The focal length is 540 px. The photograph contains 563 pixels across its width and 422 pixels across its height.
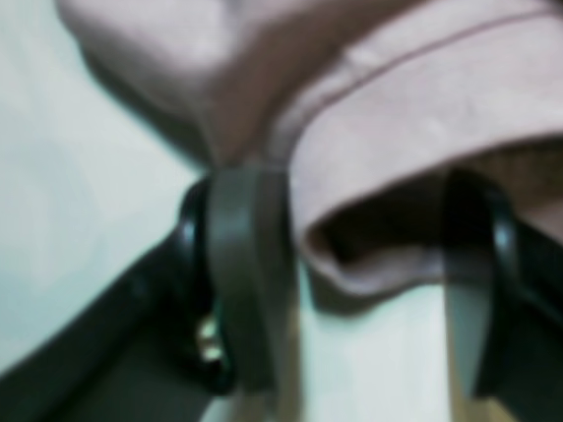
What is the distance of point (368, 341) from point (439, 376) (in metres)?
0.018

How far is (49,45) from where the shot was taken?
148mm

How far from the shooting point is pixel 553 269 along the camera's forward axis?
0.243ft

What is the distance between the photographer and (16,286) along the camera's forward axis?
5.82 inches

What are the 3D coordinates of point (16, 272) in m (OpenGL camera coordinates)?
(-0.066, -0.016, -0.148)

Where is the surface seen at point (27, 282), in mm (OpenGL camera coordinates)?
(-63, -19, -147)

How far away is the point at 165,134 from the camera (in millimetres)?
141

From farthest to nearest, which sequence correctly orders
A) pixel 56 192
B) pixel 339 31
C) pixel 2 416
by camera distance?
pixel 56 192 → pixel 339 31 → pixel 2 416

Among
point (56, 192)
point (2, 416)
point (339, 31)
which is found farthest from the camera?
point (56, 192)

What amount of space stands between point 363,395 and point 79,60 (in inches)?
4.26

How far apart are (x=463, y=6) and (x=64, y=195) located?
105 mm

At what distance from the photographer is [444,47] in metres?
0.112

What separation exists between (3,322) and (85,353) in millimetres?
92

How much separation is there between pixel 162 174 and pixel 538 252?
0.094 metres

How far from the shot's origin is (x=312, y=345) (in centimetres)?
12.6

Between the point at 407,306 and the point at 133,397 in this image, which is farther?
the point at 407,306

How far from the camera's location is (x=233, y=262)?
0.274ft

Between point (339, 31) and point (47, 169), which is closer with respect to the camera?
point (339, 31)

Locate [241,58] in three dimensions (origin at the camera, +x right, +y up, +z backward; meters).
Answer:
(-0.007, 0.031, -0.115)

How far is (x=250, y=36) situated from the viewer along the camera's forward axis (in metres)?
0.115

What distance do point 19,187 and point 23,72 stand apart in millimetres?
29

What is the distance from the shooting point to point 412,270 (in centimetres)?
11.1
